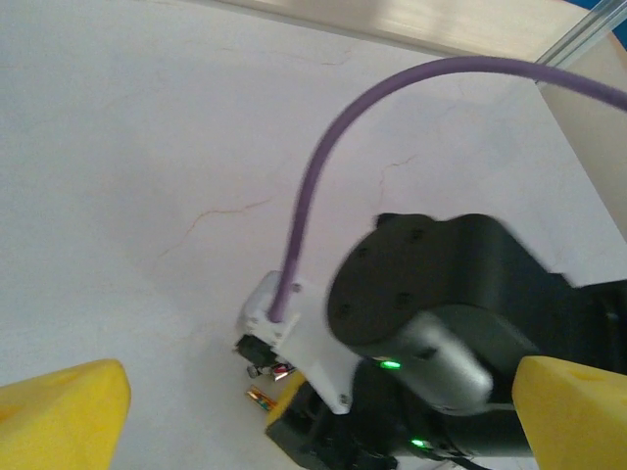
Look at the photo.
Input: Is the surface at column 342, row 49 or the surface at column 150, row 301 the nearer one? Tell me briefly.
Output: Closer: the surface at column 150, row 301
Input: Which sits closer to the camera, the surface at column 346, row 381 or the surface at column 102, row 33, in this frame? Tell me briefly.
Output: The surface at column 346, row 381, I think.
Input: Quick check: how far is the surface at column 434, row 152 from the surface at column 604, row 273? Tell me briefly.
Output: Somewhere around 32.8 cm.
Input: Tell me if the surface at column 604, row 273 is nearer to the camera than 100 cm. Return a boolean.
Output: True
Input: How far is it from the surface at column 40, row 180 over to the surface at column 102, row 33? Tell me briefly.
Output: 18.7 cm
